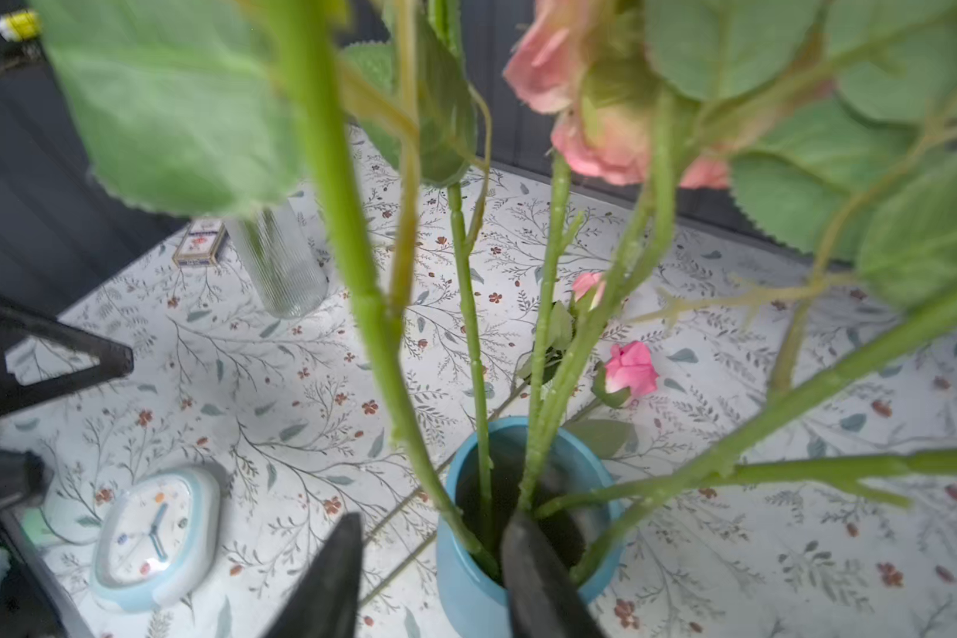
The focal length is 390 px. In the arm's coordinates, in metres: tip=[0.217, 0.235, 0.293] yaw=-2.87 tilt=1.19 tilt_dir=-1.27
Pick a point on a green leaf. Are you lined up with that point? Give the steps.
Green leaf: at (728, 19)
Spot straight below the gripper: (460, 633)
Gap right in the picture ≈ 0.062 m
Gap up in the picture ≈ 0.061 m
Picture right, in the arm's axes = (cos(yaw), sin(yaw)) = (cos(-2.87), sin(-2.87)) = (-0.963, -0.268)
Picture up, in the arm's axes = (-sin(yaw), cos(yaw)) = (0.268, -0.963)
Move = gap right × picture right + gap up × picture up = 0.062 × (-0.963, -0.268) + 0.061 × (0.268, -0.963) = (-0.043, -0.075) m
New position = tip + move = (0.217, 0.235) + (-0.043, -0.075) = (0.174, 0.160) m
Length of the move = √((-0.043)² + (-0.075)²) = 0.086 m
Lined up (within 0.02 m)? 0.086 ≥ 0.02, so no
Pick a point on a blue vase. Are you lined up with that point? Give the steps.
Blue vase: at (567, 469)
Spot straight below the gripper: (460, 633)
Gap right in the picture ≈ 0.057 m
Gap up in the picture ≈ 0.043 m
Picture right, in the arm's axes = (cos(yaw), sin(yaw)) = (cos(-2.87), sin(-2.87)) = (-0.963, -0.268)
Picture up, in the arm's axes = (-sin(yaw), cos(yaw)) = (0.268, -0.963)
Move = gap right × picture right + gap up × picture up = 0.057 × (-0.963, -0.268) + 0.043 × (0.268, -0.963) = (-0.043, -0.057) m
New position = tip + move = (0.217, 0.235) + (-0.043, -0.057) = (0.174, 0.178) m
Length of the move = √((-0.043)² + (-0.057)²) = 0.071 m
Lined up (within 0.02 m)? 0.071 ≥ 0.02, so no
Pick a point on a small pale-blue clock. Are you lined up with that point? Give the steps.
Small pale-blue clock: at (157, 542)
Spot straight below the gripper: (460, 633)
Gap right in the picture ≈ -0.254 m
Gap up in the picture ≈ 0.061 m
Picture right, in the arm's axes = (cos(yaw), sin(yaw)) = (cos(-2.87), sin(-2.87)) = (-0.963, -0.268)
Picture up, in the arm's axes = (-sin(yaw), cos(yaw)) = (0.268, -0.963)
Move = gap right × picture right + gap up × picture up = -0.254 × (-0.963, -0.268) + 0.061 × (0.268, -0.963) = (0.261, 0.009) m
New position = tip + move = (0.217, 0.235) + (0.261, 0.009) = (0.478, 0.244) m
Length of the move = √(0.261² + 0.009²) = 0.261 m
Lined up (within 0.02 m)? 0.261 ≥ 0.02, so no
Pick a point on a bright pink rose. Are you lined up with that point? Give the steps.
Bright pink rose: at (630, 371)
Spot straight below the gripper: (460, 633)
Gap right in the picture ≈ 0.172 m
Gap up in the picture ≈ 0.182 m
Picture right, in the arm's axes = (cos(yaw), sin(yaw)) = (cos(-2.87), sin(-2.87)) = (-0.963, -0.268)
Picture up, in the arm's axes = (-sin(yaw), cos(yaw)) = (0.268, -0.963)
Move = gap right × picture right + gap up × picture up = 0.172 × (-0.963, -0.268) + 0.182 × (0.268, -0.963) = (-0.117, -0.221) m
New position = tip + move = (0.217, 0.235) + (-0.117, -0.221) = (0.100, 0.014) m
Length of the move = √((-0.117)² + (-0.221)²) = 0.250 m
Lined up (within 0.02 m)? 0.250 ≥ 0.02, so no
